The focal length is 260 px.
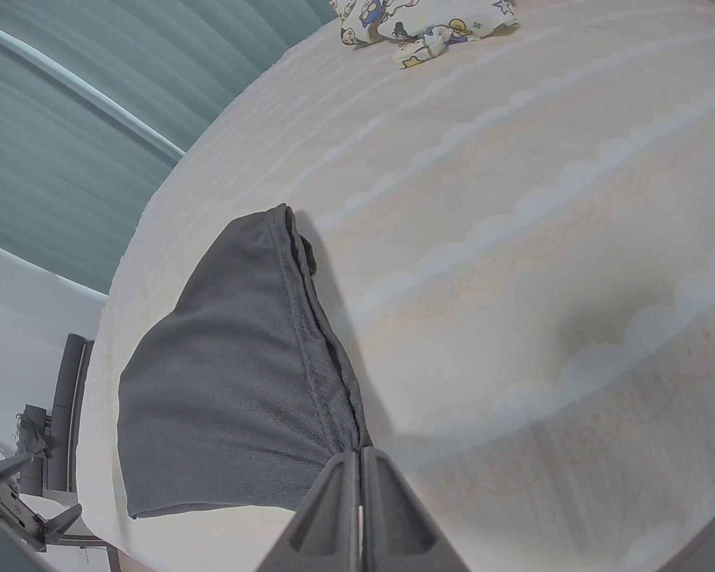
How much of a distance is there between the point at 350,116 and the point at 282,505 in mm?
315

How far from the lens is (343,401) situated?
0.347 ft

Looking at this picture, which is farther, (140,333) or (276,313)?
(140,333)

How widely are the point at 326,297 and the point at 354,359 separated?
0.045 metres

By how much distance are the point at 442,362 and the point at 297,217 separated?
6.34 inches

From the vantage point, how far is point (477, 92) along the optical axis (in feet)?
0.547

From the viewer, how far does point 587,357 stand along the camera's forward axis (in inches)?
2.91

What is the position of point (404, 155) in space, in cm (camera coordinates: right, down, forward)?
(3.3, -9.2, 17.4)

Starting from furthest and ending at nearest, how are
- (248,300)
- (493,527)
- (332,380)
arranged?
(248,300) > (332,380) > (493,527)

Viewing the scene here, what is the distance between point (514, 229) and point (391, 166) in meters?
0.099

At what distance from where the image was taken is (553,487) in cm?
6.0

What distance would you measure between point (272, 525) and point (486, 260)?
0.570 ft

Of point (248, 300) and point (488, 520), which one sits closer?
point (488, 520)

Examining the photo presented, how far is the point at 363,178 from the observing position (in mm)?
186

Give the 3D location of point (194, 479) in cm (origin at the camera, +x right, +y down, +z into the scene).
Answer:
(-10.8, 12.4, 12.4)

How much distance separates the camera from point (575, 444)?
6.3cm

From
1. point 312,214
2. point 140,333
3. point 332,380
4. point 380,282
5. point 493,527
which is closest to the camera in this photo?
point 493,527

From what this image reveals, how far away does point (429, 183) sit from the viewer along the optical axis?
0.497 feet

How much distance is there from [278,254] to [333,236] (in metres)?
0.038

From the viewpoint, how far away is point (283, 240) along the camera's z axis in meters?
0.163

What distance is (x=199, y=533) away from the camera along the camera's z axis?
0.122m

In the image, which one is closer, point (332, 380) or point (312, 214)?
point (332, 380)

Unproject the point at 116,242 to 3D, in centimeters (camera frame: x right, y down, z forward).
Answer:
(-178.8, -38.4, 151.9)
